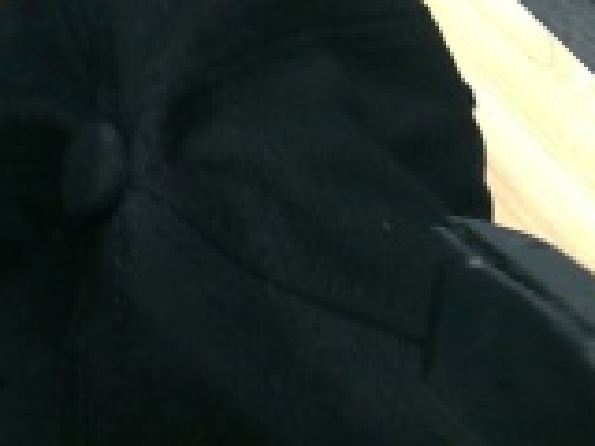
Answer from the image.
Which is closer: the point at (507, 139), the point at (180, 180)? -> point at (180, 180)
Is distance camera to the point at (585, 120) smaller than 300 millimeters? -> No.
Checking: how far is the point at (518, 72) from my camera right now in mm? A rough figure will do. -> 519
Distance, the point at (518, 72) to the point at (180, 180) in mm? A rough figure will do. -> 422
